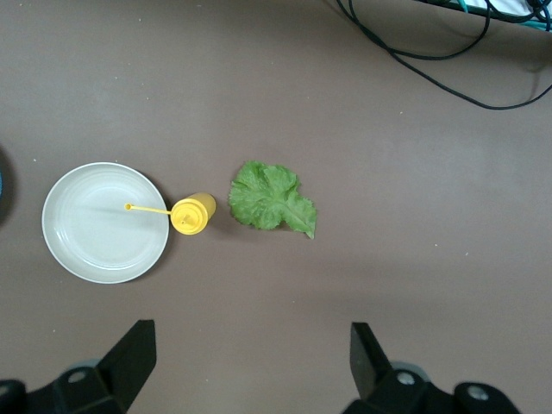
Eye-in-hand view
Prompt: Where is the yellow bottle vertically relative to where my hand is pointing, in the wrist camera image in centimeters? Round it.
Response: up: 2

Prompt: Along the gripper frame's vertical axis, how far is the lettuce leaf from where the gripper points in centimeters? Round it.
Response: up: 3

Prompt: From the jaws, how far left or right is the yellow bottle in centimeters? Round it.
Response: left: 9

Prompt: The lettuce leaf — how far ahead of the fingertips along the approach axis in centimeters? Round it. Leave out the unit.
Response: 41

